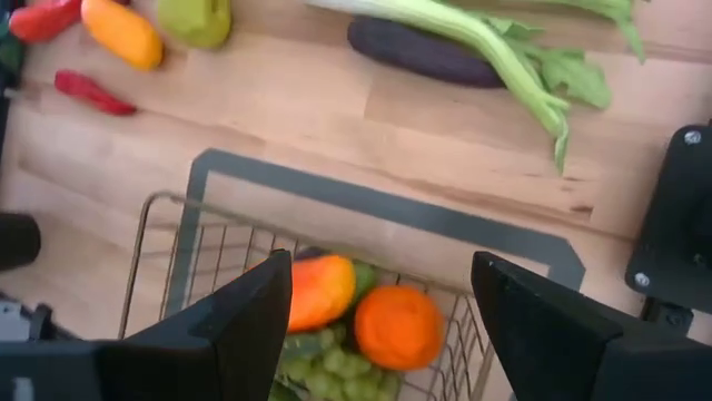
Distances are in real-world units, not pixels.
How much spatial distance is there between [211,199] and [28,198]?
0.351 meters

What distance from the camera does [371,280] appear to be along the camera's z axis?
13.25 inches

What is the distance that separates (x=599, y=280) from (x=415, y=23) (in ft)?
0.871

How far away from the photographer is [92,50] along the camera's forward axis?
1.626 ft

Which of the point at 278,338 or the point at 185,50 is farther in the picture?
the point at 185,50

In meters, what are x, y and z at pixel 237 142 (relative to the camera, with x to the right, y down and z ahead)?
(-0.134, -0.071, 0.412)

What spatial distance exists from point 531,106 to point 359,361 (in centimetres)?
24.6

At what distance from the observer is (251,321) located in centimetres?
7.2

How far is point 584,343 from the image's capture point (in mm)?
63

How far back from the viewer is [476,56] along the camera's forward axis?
1.001 ft

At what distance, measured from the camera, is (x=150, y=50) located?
420 mm

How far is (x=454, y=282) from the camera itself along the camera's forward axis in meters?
0.331

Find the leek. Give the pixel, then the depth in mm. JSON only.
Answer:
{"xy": [490, 46], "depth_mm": 288}

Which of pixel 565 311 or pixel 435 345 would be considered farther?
pixel 435 345

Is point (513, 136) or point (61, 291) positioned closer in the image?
point (513, 136)

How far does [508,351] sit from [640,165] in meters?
0.280

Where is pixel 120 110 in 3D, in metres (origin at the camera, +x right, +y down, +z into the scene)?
(-0.300, -0.120, 0.459)

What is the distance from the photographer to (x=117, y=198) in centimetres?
48.0
